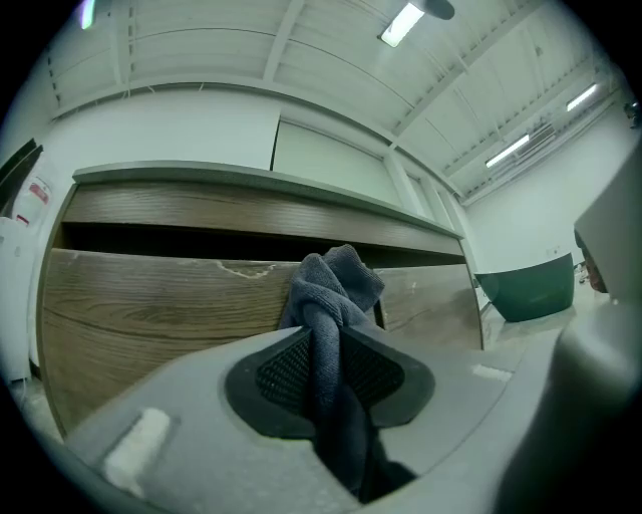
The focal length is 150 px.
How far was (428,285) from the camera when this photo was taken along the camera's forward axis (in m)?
0.202

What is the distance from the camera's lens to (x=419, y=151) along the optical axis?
2.051 metres

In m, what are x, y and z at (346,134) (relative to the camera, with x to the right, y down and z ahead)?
(0.291, -1.483, 1.593)

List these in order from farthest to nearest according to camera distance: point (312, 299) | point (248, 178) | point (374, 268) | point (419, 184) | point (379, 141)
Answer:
point (419, 184) → point (379, 141) → point (374, 268) → point (248, 178) → point (312, 299)

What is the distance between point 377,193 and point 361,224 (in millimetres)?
1595

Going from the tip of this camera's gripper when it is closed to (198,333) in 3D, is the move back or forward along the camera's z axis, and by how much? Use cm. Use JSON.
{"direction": "back", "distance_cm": 3.0}

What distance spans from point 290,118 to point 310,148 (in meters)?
0.489

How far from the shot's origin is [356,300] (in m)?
0.115

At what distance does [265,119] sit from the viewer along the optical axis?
1008mm

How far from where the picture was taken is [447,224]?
1.968m

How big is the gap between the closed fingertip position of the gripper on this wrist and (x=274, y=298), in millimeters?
49

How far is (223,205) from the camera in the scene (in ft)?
0.378

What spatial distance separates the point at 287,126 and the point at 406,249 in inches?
71.41

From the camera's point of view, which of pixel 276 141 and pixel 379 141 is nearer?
pixel 276 141

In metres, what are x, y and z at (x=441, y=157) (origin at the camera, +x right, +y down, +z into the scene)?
(2.258, -1.822, 2.149)

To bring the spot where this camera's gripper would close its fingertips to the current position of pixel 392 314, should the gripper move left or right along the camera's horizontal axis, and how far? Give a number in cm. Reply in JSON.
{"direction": "right", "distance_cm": 7.0}

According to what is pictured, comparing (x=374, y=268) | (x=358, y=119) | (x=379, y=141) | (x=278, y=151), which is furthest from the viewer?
(x=379, y=141)

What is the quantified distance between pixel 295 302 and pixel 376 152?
2429mm

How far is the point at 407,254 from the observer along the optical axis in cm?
21.2

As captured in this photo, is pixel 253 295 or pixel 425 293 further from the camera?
pixel 425 293

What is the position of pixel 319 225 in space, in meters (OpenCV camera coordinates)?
(-0.004, -0.028, 0.151)

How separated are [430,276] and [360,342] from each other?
0.205 meters

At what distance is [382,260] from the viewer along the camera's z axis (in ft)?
0.603

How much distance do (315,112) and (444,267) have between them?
6.410 feet

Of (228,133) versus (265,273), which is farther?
(228,133)

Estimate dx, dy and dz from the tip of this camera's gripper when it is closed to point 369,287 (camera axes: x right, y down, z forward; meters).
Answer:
(0.028, -0.026, 0.004)

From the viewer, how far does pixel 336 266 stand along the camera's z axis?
0.365ft
